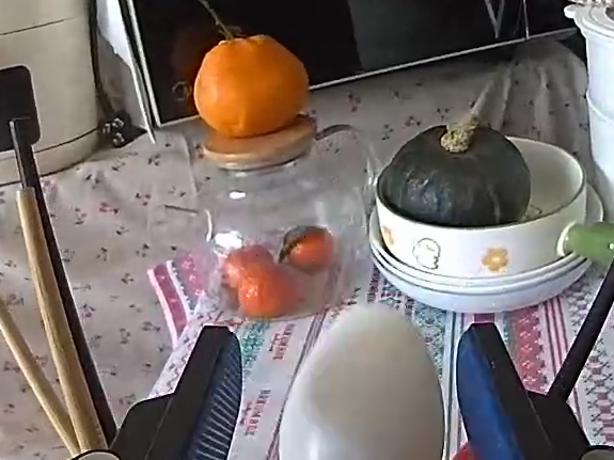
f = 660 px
**Question:** Find which of the white spoon and the green squash lies farther from the camera.
**Answer:** green squash

**Question:** What's the span of the green squash along its longest direction? Give it in cm.
**Answer:** 9.9

